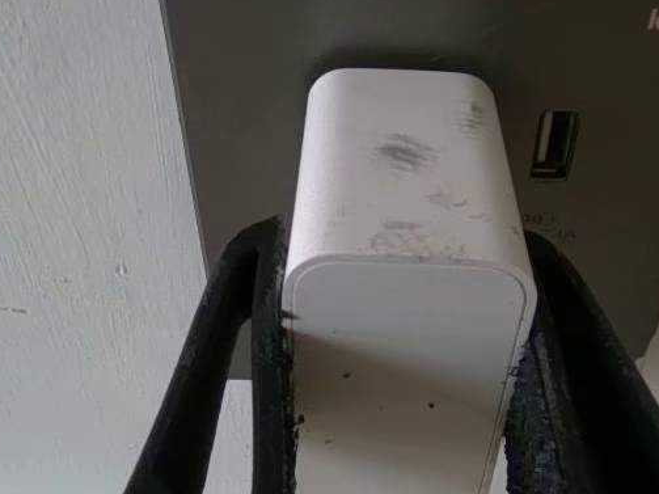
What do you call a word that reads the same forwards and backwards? A palindrome
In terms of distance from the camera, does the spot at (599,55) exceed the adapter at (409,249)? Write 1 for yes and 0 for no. 1
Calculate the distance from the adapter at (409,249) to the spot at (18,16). About 82 mm
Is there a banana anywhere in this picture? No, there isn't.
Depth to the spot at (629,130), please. About 137 mm
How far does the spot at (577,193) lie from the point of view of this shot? About 146 mm
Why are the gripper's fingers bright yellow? The gripper's fingers are actually black, not bright yellow.
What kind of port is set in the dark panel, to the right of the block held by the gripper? USB
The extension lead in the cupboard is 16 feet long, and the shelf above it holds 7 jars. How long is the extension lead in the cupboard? The extension lead in the cupboard is 16 feet long.
